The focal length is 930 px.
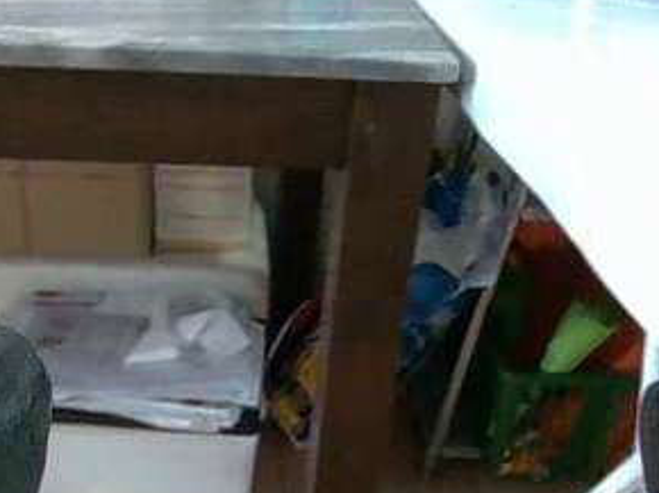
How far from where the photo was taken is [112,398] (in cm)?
102.7

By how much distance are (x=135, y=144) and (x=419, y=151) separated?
0.703 feet

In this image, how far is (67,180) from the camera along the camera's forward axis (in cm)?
117.5

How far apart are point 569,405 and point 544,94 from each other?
69.8 centimetres

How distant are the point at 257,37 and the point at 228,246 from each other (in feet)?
2.036

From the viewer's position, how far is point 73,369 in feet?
3.448

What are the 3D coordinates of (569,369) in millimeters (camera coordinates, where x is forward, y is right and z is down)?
(1168, 299, 155)

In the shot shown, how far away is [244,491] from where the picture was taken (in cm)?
113.2

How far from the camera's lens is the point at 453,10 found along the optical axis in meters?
0.819

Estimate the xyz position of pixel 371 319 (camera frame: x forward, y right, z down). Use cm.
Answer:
(78.8, 3.5, 6.3)

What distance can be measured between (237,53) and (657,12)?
43.1cm

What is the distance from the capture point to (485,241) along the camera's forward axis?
108.3 centimetres

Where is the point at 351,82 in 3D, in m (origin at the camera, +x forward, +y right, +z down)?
(0.696, 0.015, -0.118)

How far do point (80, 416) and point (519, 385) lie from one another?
0.544 metres

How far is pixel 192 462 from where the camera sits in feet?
3.563

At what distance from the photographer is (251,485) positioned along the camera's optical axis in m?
1.145

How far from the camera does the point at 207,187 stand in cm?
123.1
